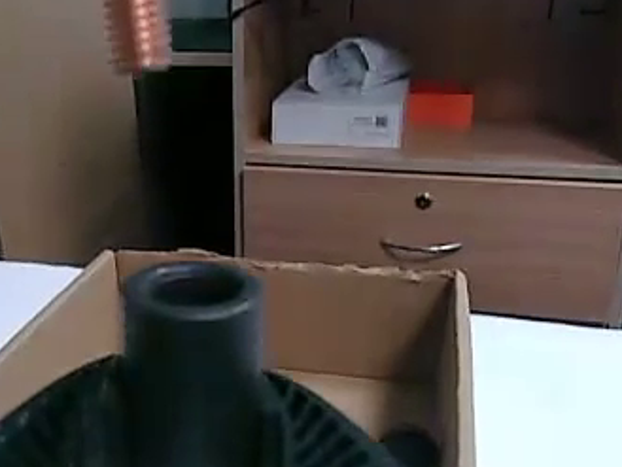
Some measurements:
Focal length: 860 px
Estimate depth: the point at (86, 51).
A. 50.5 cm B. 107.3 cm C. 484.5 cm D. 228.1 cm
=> B
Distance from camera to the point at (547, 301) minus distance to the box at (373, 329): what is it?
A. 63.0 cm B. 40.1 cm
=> A
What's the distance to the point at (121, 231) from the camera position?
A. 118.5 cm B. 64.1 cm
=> A
